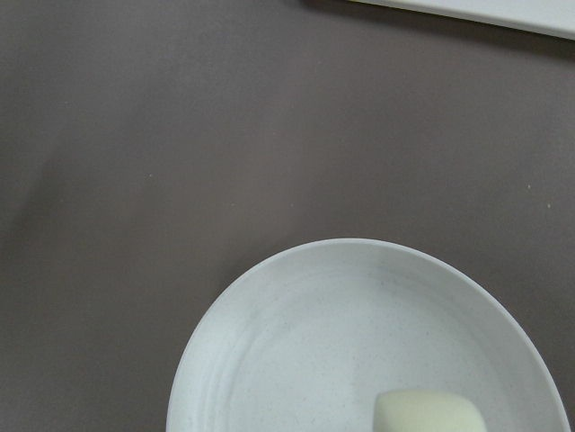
> What depth would a depth sensor at the camera report for the spot at (94, 359)? Measure in cm. Just the number.
29.1
> What depth does the camera see the spot at (375, 114) at? Measure in cm. Just the number.
28.0
> Give the depth of the spot at (501, 210) relative to the camera. Measure in cm. Just the number.
23.7
> How much greater is the camera distance to the spot at (128, 324) than to the spot at (363, 252)? Measure in cm. Just the number.
5.7
> i need the depth for the spot at (168, 363)
Measure in cm. Just the number.
27.3
> how far away is the spot at (271, 197) from the camera in this shot
Measure in cm. Just the number.
28.6
